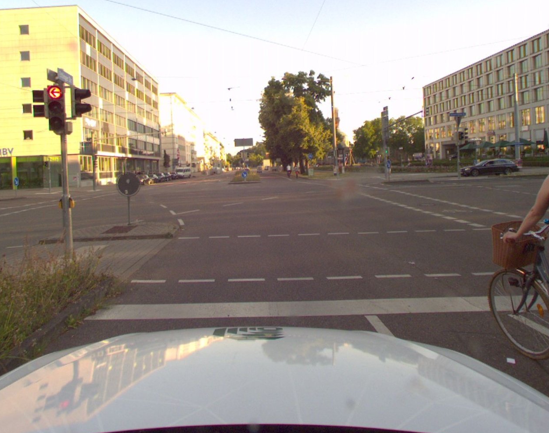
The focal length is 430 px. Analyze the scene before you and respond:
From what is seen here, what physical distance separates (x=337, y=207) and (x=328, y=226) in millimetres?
4740

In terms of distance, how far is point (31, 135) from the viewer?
54.8 metres

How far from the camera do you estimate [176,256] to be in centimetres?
781

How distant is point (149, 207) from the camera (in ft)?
58.0

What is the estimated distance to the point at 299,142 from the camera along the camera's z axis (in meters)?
62.6

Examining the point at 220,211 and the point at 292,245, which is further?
the point at 220,211

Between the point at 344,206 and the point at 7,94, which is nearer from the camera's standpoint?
the point at 344,206

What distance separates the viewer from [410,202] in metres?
16.8

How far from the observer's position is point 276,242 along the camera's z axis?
9101 millimetres

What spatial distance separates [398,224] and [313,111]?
58605 mm

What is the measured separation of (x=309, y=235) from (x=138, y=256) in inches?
156

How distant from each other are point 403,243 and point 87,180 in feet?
177

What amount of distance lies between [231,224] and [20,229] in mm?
6746

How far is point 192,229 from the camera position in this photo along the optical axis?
11154 millimetres

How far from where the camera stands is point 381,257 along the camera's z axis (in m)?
7.41

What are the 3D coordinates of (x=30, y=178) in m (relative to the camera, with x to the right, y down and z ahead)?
(-28.30, -4.31, 46.94)

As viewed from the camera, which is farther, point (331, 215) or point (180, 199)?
point (180, 199)

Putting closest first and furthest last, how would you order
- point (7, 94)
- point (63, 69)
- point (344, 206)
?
point (63, 69), point (344, 206), point (7, 94)

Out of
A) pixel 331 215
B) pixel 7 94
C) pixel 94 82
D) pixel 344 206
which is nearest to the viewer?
pixel 331 215

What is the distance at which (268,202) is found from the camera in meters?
18.1

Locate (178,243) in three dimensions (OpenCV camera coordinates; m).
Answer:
(-2.10, 0.56, 9.16)

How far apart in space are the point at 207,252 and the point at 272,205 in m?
8.99

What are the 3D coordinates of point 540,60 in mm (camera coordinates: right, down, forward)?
(47552, -27768, 77639)
